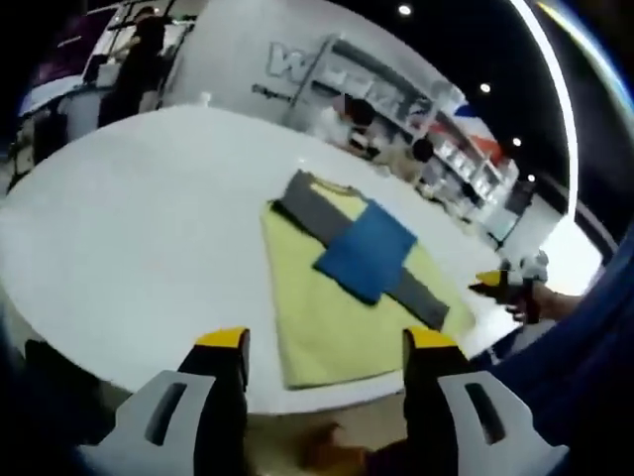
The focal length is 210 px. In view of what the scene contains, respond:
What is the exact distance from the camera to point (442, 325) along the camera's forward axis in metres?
0.26

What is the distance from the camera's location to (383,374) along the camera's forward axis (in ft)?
0.59

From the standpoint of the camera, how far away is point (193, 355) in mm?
71

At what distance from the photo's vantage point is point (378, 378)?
0.575ft

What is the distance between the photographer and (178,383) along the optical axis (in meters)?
0.05

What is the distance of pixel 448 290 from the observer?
1.168 ft

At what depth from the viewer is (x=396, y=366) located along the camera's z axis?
0.19 meters

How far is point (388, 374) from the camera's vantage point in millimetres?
181
